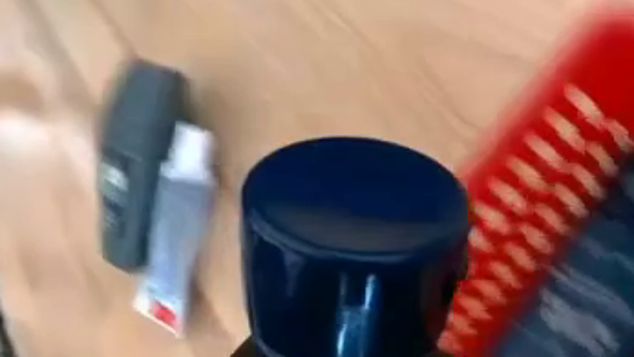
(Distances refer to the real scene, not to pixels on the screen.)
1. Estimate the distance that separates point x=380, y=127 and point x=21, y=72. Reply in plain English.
Close to 36.7 centimetres.
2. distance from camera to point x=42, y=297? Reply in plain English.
I'd say 39.0 centimetres.
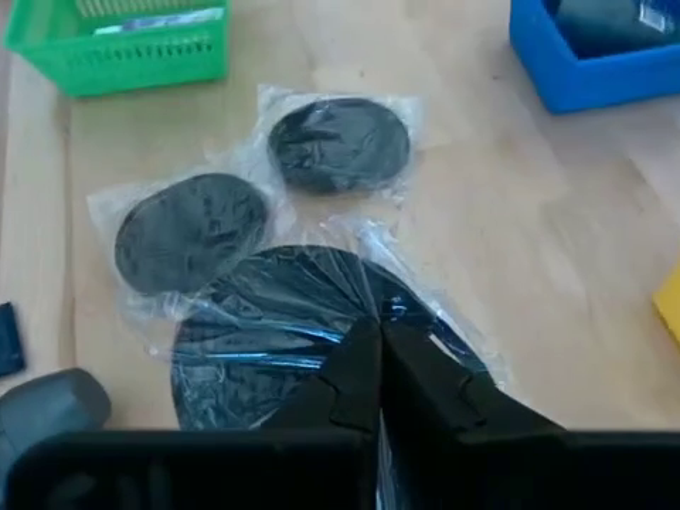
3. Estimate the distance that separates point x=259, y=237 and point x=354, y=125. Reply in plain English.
Close to 10.5 centimetres.
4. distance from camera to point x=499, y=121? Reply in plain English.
I'd say 33.2 centimetres.
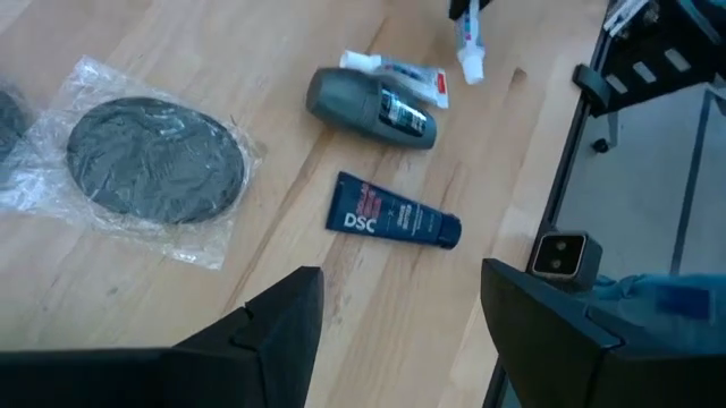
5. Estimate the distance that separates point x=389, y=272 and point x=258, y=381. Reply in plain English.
Close to 23.8 centimetres.
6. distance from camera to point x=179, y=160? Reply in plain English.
I'd say 23.4 centimetres.
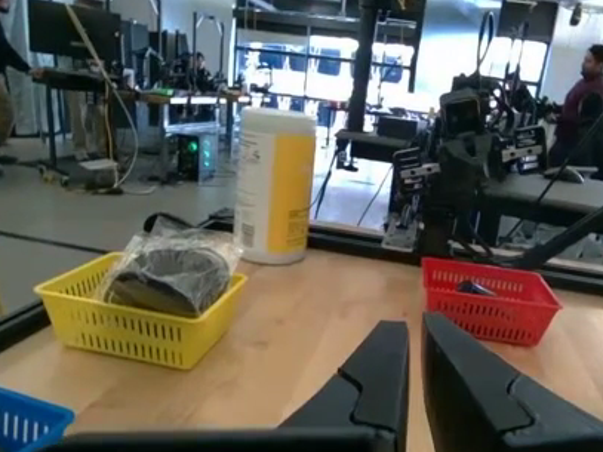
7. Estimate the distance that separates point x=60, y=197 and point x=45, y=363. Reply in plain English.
Close to 419.8 centimetres.
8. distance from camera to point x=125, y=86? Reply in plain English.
I'd say 464.4 centimetres.
